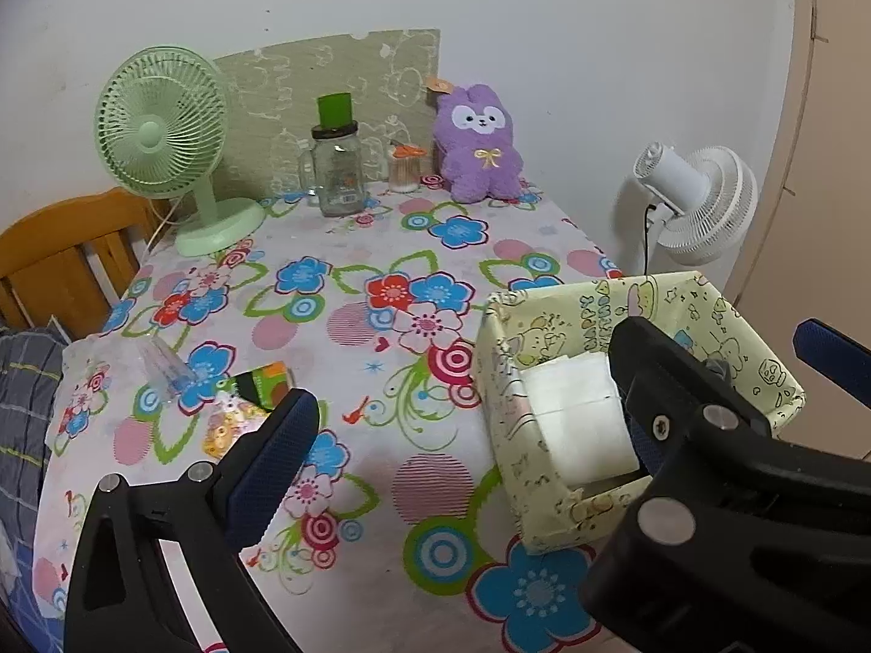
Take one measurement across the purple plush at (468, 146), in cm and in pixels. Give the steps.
Actual size: about 12.3 cm
Edges: (439, 152), (512, 137)
Size in the image = sqrt((512 - 439)^2 + (152 - 137)^2) = 75 px
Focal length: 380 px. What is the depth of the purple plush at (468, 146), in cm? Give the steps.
Depth = focal length * actual size / size in the image = 380 * 12.3 / 75 = 62.3 cm
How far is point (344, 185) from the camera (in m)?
0.52
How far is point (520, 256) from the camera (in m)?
0.47
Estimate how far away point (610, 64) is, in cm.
65.7
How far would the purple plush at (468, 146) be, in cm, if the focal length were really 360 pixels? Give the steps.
Depth = focal length * actual size / size in the image = 360 * 12.3 / 75 = 59.0 cm
